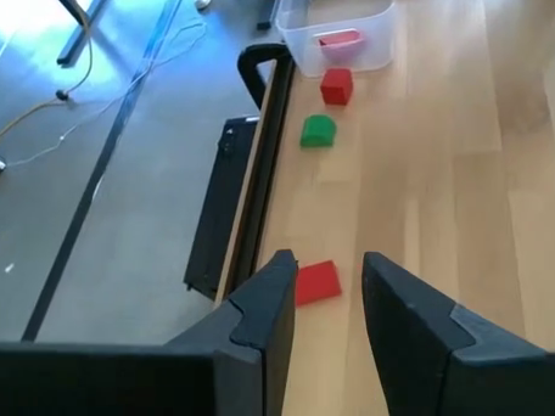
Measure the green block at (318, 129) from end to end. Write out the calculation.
Real size: about 3.7 cm
Opposite edges: (318, 114), (318, 146)
Size in pixels = 146 - 114 = 32 px
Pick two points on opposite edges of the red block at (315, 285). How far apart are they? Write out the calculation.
Real size: about 3.3 cm
Opposite edges: (310, 265), (319, 299)
Size in pixels = sqrt((319 - 310)^2 + (299 - 265)^2) = 35 px
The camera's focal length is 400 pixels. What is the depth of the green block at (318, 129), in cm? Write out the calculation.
Distance = focal length * real size / size in pixels = 400 * 3.7 / 32 = 46.2 cm
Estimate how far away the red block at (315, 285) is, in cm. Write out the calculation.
Distance = focal length * real size / size in pixels = 400 * 3.3 / 35 = 37.7 cm
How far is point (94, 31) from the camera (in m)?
2.63
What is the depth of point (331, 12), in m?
0.58
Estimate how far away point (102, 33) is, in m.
2.57
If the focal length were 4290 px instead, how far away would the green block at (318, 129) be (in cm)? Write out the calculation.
Distance = focal length * real size / size in pixels = 4290 * 3.7 / 32 = 496.0 cm
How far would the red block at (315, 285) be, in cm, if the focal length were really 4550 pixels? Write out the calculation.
Distance = focal length * real size / size in pixels = 4550 * 3.3 / 35 = 429.0 cm
